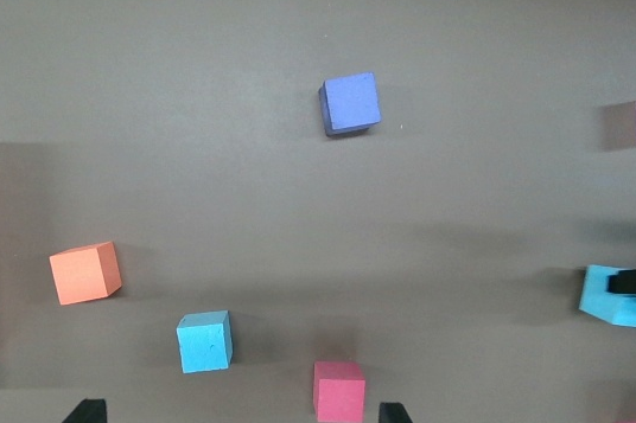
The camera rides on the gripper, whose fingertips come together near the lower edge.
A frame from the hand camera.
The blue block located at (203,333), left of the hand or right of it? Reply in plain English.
Relative to the gripper, the blue block located at (203,333) is on the left.

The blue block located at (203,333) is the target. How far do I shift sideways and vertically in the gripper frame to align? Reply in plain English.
In the gripper's own frame, pointing the fingers straight at the blue block located at (203,333) calls for a shift of 78mm to the left and 90mm down.

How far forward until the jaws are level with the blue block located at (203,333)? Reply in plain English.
For the fingertips to be even with the blue block located at (203,333), the arm must advance 397mm.

